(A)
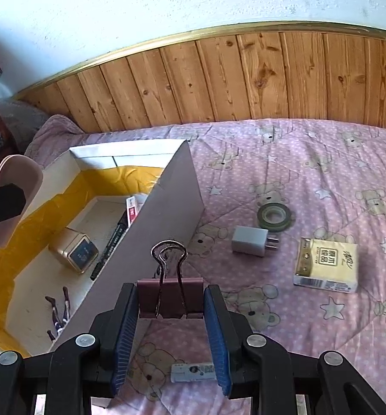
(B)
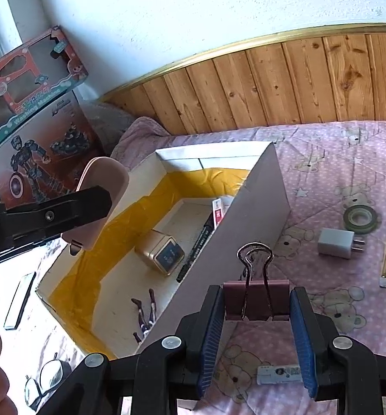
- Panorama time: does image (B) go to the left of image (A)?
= yes
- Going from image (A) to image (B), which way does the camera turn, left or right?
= left
